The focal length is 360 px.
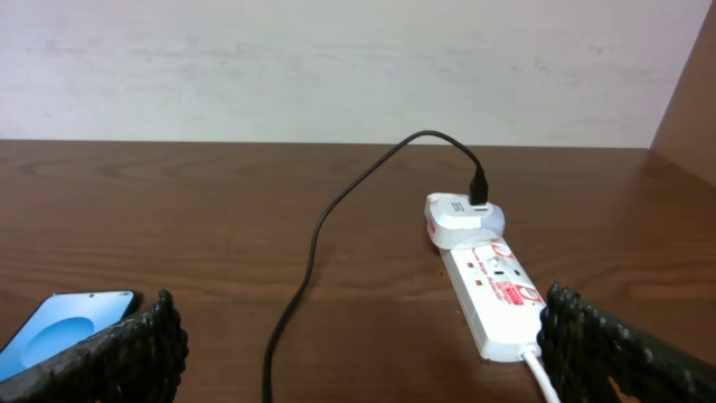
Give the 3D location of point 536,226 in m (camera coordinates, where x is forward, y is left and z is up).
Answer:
(0.431, -0.217, -0.032)

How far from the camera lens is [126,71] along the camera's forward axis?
0.554 metres

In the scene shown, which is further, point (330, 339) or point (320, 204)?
point (320, 204)

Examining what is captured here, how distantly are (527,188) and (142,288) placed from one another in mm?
483

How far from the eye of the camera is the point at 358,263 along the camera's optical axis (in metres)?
0.367

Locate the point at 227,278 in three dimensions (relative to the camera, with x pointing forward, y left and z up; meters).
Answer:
(0.346, 0.121, -0.075)

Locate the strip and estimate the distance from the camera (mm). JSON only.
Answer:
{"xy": [491, 292], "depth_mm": 302}

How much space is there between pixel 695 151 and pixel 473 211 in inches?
18.33

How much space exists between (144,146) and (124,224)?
23.9cm

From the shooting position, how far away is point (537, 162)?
583 millimetres

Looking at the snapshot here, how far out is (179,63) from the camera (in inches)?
21.73

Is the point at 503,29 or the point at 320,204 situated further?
the point at 503,29

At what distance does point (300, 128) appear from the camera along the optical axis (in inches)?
24.08

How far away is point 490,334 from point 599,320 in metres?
0.216

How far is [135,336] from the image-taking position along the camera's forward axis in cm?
7.8

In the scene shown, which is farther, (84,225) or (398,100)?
(398,100)

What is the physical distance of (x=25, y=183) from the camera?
493 millimetres

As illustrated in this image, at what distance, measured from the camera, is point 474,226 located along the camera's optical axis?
0.338 meters
